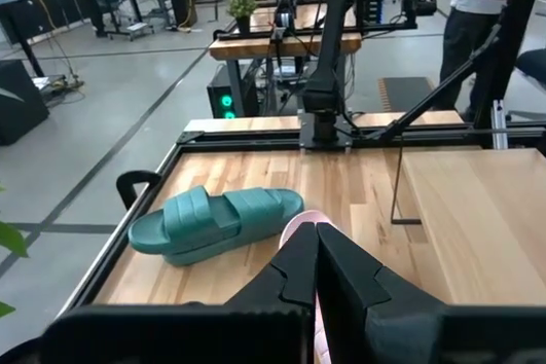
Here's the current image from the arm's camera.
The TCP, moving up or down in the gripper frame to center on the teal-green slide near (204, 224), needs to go 18.8 cm down.
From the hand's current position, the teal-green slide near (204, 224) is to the left.
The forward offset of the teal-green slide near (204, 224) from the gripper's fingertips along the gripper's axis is 37.6 cm.
